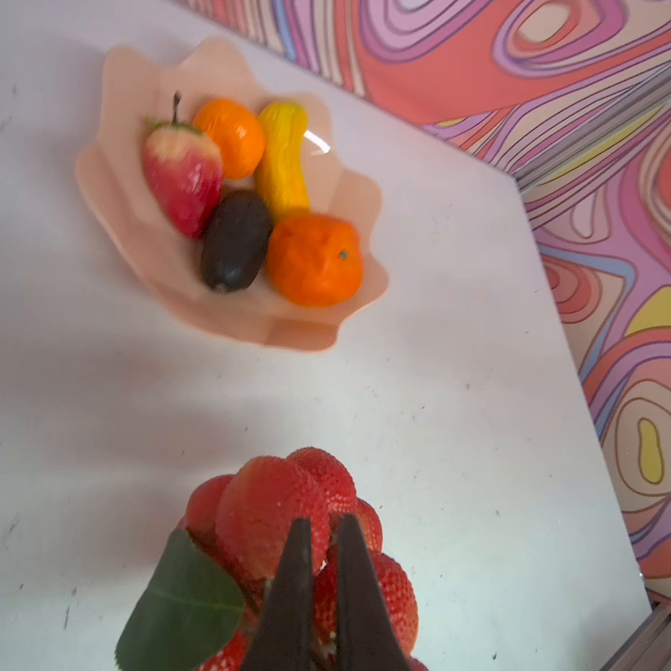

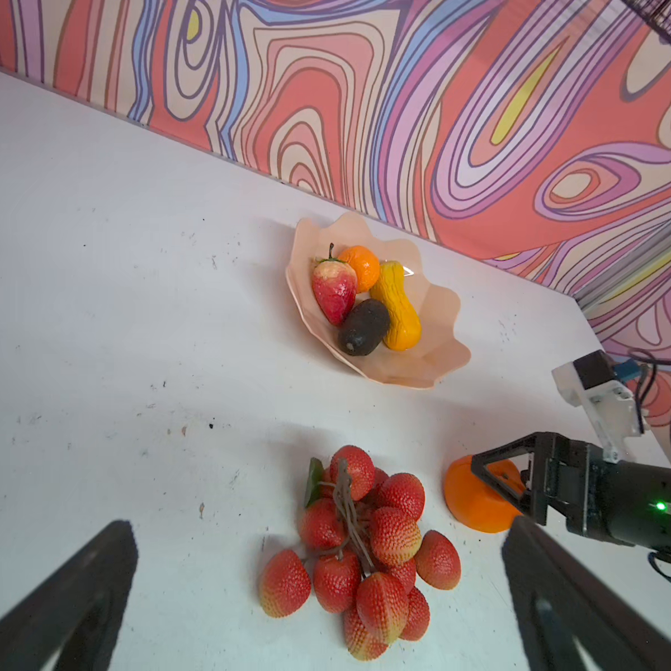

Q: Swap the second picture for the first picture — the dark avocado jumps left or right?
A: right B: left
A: B
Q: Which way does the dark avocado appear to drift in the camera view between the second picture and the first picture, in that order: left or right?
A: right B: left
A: B
